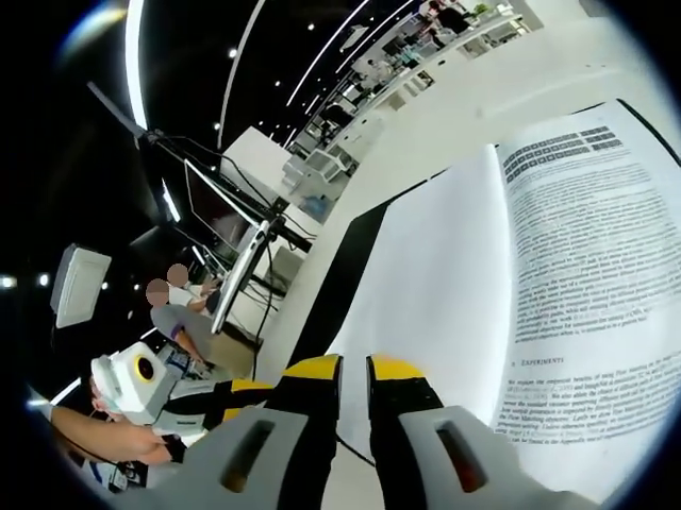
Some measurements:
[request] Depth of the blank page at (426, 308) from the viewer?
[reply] 16.2 cm
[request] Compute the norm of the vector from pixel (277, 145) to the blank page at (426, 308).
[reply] 483.3 cm
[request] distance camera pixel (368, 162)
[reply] 62.5 cm
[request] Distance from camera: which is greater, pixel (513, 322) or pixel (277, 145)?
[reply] pixel (277, 145)
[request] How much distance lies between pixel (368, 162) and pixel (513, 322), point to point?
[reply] 62.3 cm
